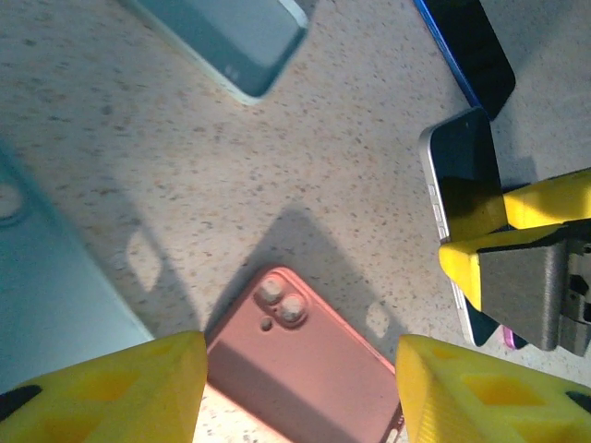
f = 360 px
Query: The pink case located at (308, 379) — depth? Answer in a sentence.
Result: The camera sees the pink case located at (308, 379) at a depth of 8.4 in.
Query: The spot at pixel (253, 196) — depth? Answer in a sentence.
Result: The camera sees the spot at pixel (253, 196) at a depth of 8.1 in.
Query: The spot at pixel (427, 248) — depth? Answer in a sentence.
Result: The camera sees the spot at pixel (427, 248) at a depth of 10.9 in.
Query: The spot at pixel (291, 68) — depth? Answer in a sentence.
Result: The camera sees the spot at pixel (291, 68) at a depth of 8.8 in.
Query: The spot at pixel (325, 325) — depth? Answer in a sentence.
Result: The camera sees the spot at pixel (325, 325) at a depth of 8.7 in.
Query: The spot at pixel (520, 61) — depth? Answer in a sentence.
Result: The camera sees the spot at pixel (520, 61) at a depth of 14.5 in.
